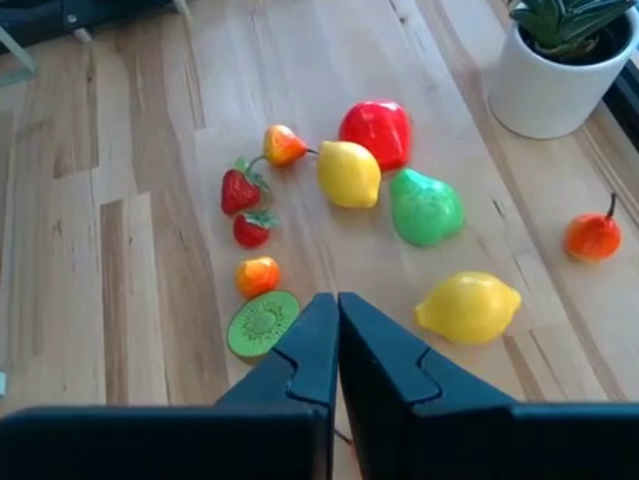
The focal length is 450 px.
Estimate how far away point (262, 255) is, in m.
0.331
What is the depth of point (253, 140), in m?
0.375
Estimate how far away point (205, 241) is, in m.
0.344
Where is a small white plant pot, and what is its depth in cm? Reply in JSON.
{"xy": [547, 93], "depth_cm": 29.1}
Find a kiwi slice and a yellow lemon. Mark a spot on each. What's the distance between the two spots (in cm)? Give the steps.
Kiwi slice: pixel (264, 318), depth ≈ 28.0 cm
Yellow lemon: pixel (466, 309), depth ≈ 26.0 cm
Gap across the image ≈ 11.9 cm
Depth gap = 28.0 − 26.0 = 2.0 cm
Total distance = √(gap across the image² + depth gap²) = √(11.9² + 2.0²) = 12.1 cm
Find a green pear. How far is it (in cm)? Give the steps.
Pixel: (426, 205)
Opposite edges: (392, 207), (462, 207)
Apparent span = 462 − 392 = 70 px
Real span ≈ 4.8 cm
Depth = focal length × real span / apparent span = 450 × 4.8 / 70 = 30.9 cm
